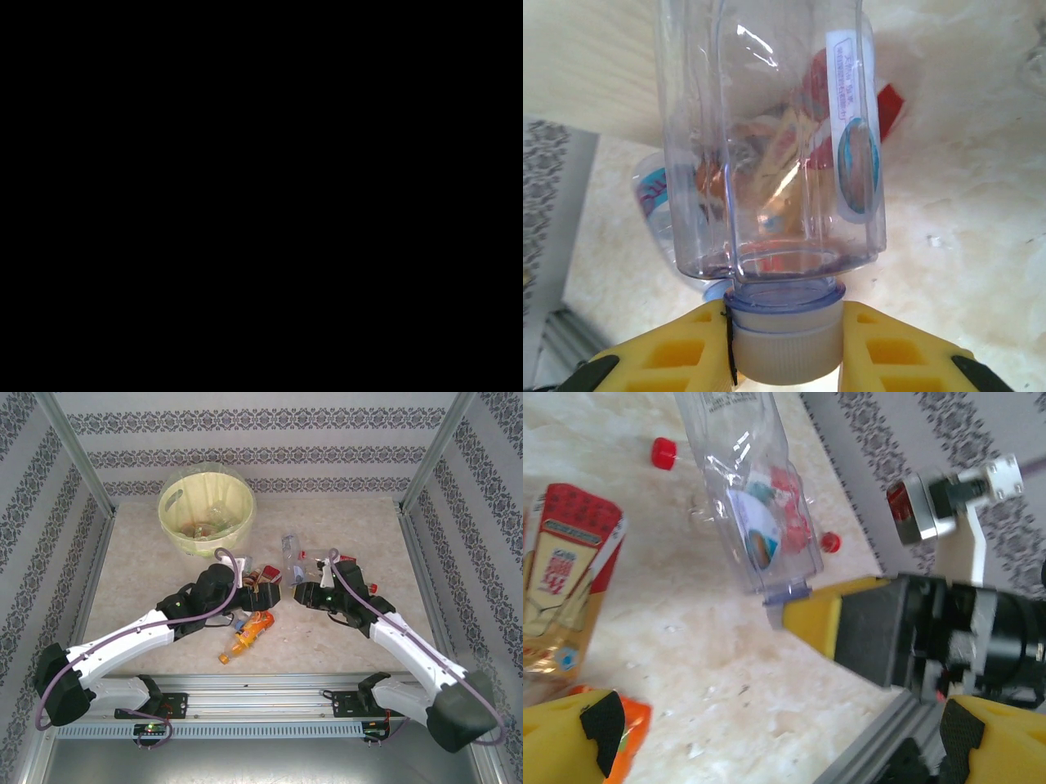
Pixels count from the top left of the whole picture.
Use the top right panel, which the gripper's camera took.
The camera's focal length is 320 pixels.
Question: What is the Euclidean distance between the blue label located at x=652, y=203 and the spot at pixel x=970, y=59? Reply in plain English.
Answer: Straight-line distance, the blue label located at x=652, y=203 to the spot at pixel x=970, y=59: 30.2 cm.

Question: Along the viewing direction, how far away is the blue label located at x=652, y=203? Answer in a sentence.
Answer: The scene depth at the blue label located at x=652, y=203 is 32.6 cm.

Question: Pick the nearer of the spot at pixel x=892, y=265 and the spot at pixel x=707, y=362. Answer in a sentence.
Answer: Weighing the spot at pixel x=892, y=265 against the spot at pixel x=707, y=362 for camera distance, the nearer is the spot at pixel x=707, y=362.

